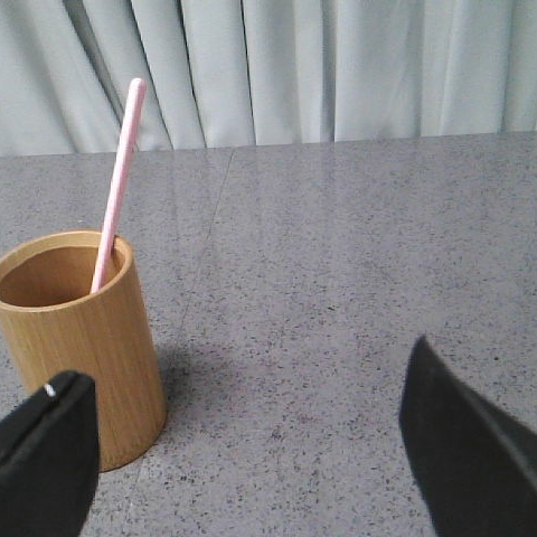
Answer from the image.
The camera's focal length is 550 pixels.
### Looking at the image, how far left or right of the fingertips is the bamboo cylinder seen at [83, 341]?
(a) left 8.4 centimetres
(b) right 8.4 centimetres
(a) left 8.4 centimetres

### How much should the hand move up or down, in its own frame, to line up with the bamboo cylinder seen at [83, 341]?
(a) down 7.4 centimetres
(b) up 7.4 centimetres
(a) down 7.4 centimetres

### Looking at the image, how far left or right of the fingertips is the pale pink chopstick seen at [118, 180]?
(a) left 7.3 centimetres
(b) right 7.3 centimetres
(a) left 7.3 centimetres

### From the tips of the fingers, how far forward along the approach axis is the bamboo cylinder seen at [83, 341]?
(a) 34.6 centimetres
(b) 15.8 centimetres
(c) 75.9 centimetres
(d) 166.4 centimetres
(b) 15.8 centimetres

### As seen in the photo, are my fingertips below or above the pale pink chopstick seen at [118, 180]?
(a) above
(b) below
(b) below

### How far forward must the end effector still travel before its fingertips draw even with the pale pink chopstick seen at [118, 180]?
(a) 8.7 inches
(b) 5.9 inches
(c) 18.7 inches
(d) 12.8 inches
(a) 8.7 inches

